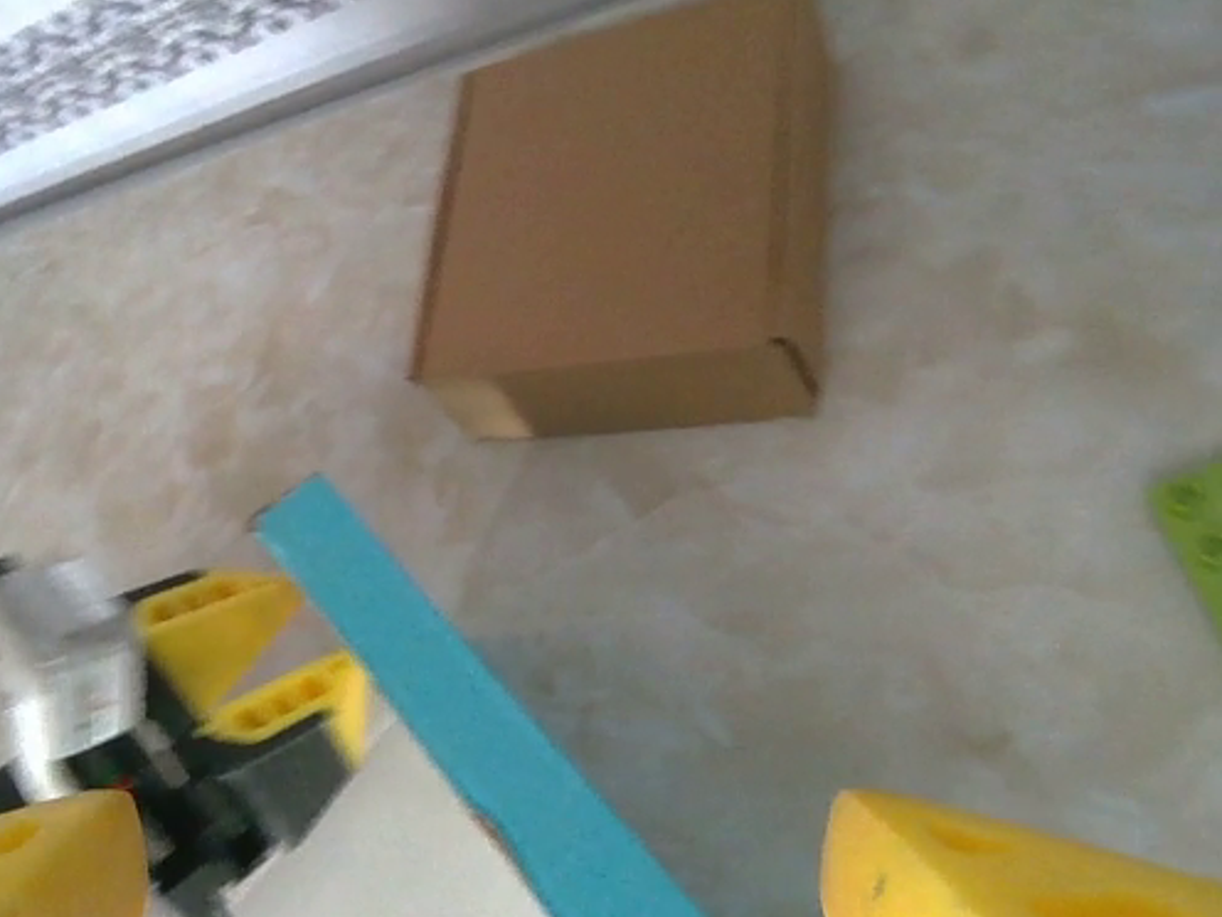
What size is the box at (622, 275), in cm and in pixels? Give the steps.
True span ≈ 16.5 cm
Edge pixels: (622, 25), (622, 430)
Span in pixels = 430 - 25 = 405 px
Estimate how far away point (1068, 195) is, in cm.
32.9
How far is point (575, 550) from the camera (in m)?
0.386
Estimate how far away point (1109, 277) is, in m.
0.314
